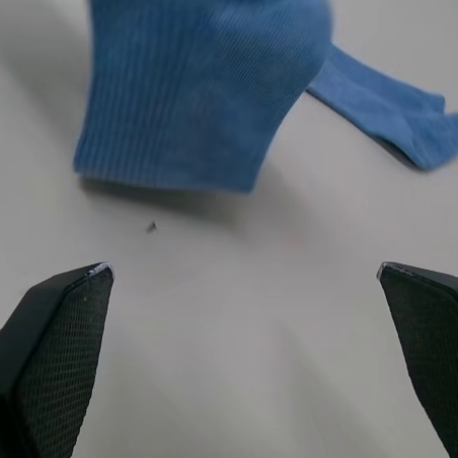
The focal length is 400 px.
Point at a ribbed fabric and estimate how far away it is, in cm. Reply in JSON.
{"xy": [201, 73], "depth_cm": 14.6}
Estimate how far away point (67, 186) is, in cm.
19.4
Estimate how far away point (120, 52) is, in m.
0.14
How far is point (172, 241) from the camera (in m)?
0.19
